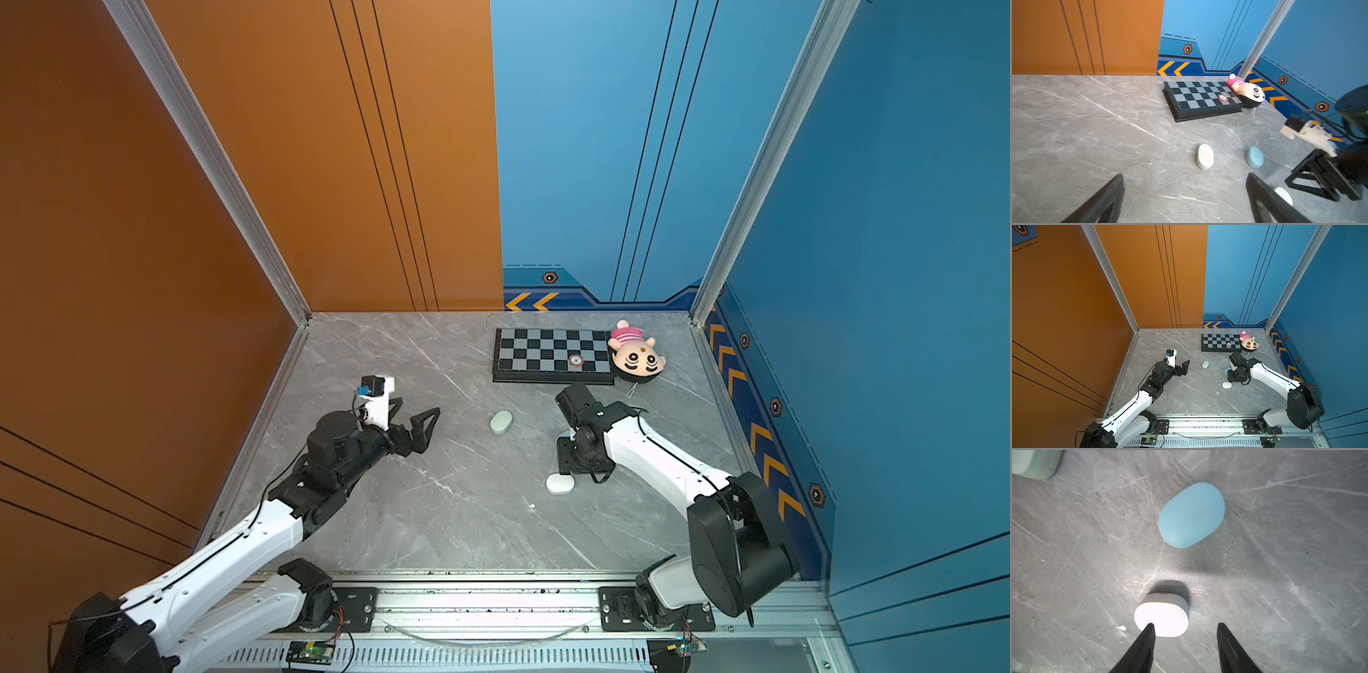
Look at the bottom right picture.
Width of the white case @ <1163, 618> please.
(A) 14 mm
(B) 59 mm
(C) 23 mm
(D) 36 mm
B
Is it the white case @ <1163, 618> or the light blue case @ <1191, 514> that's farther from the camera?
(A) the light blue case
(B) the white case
B
